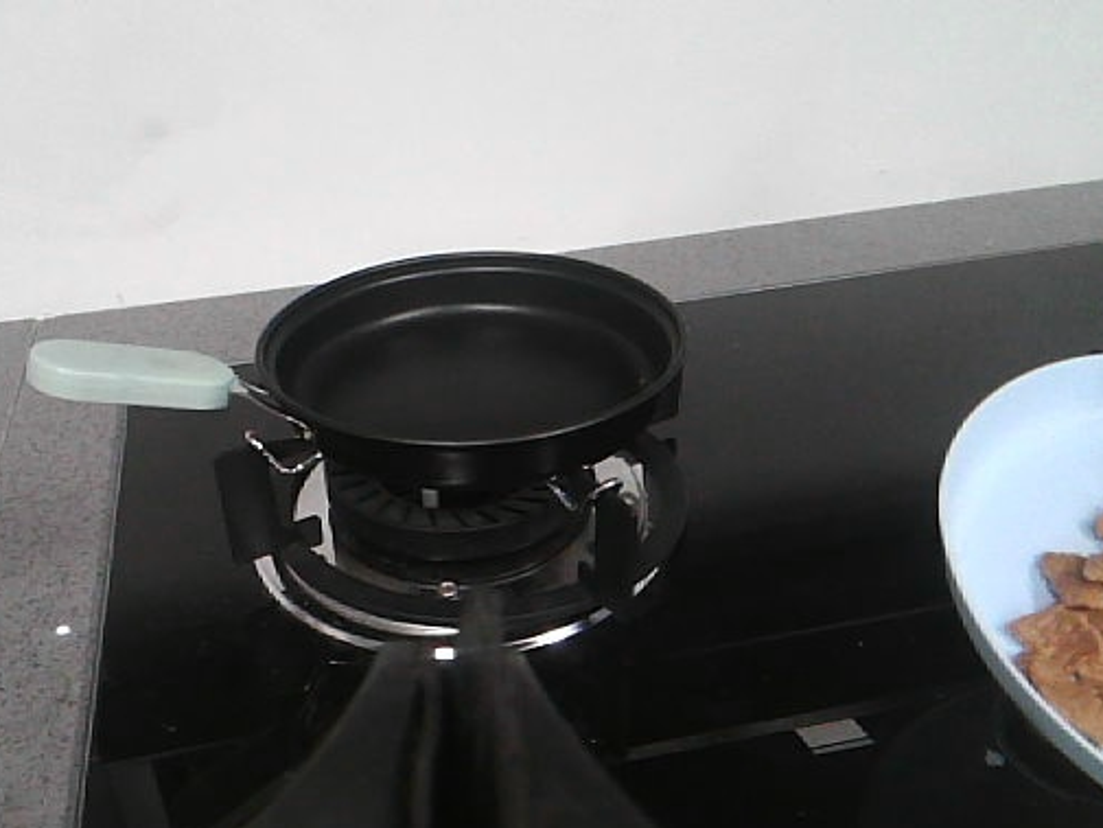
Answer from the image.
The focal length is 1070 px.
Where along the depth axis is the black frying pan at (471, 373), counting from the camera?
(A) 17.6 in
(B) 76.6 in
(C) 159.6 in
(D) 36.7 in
(A)
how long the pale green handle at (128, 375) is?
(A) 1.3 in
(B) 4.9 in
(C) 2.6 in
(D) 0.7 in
(C)
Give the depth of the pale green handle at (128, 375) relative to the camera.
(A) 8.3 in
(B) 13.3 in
(B)
